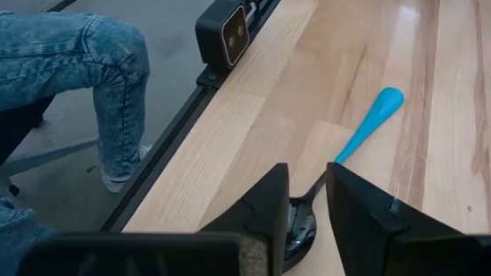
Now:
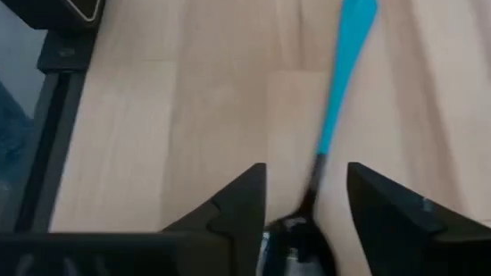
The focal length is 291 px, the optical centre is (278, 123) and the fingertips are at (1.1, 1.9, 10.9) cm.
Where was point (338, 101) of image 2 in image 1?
[353, 149]
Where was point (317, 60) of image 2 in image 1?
[350, 121]
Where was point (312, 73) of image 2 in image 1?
[344, 128]
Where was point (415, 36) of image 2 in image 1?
[424, 127]
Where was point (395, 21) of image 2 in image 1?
[412, 114]
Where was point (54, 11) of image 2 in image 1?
[218, 55]
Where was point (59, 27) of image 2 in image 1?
[214, 64]
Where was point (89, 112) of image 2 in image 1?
[209, 113]
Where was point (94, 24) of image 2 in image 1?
[232, 67]
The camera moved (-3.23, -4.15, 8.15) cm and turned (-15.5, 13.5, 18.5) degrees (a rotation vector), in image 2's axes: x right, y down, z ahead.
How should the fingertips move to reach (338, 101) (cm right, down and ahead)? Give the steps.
Same point in image 1: (353, 149)
Lens distortion: small
Corrected for the turn = (353, 149) rotated by (15.5, -13.5, -18.5) degrees = (276, 57)
Parallax in x = 276 - 338 = -62 px
Pixels from centre = 276 - 278 = -2 px
Depth = (focal length · move right - pixels from centre · move ahead) / parallax = (291 · (-3.23) - (-2) · 8.15) / (-62) = (-939.93 - (-16.3)) / (-62) = -923.63 / (-62) = 14.9 cm
Right of the camera = (x - centre x) · depth / focal length = (338 - 278) · 14.9 / 291 = 3.1 cm
Down from the camera = (y - centre y) · depth / focal length = (101 - 123) · 14.9 / 291 = -1.1 cm
From the fingertips = (right, down, depth) - fingertips = (3.1, -1.1, 14.9) - (1.1, 1.9, 10.9) = (2.0, -3.0, 4.0) cm
Between the fingers? no
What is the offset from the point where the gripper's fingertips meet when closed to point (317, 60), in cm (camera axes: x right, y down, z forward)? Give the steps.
Same point in image 1: (350, 121)
Lens distortion: small
Corrected for the turn = (350, 121) rotated by (15.5, -13.5, -18.5) degrees = (265, 30)
Parallax in x = 265 - 317 = -52 px
Pixels from centre = 265 - 278 = -13 px
Depth = (focal length · move right - pixels from centre · move ahead) / parallax = (291 · (-3.23) - (-13) · 8.15) / (-52) = (-939.93 - (-105.95)) / (-52) = -833.98 / (-52) = 16.0 cm
Right of the camera = (x - centre x) · depth / focal length = (317 - 278) · 16.0 / 291 = 2.1 cm
Down from the camera = (y - centre y) · depth / focal length = (60 - 123) · 16.0 / 291 = -3.5 cm
From the fingertips = (right, down, depth) - fingertips = (2.1, -3.5, 16.0) - (1.1, 1.9, 10.9) = (1.0, -5.4, 5.1) cm
Between the fingers? no
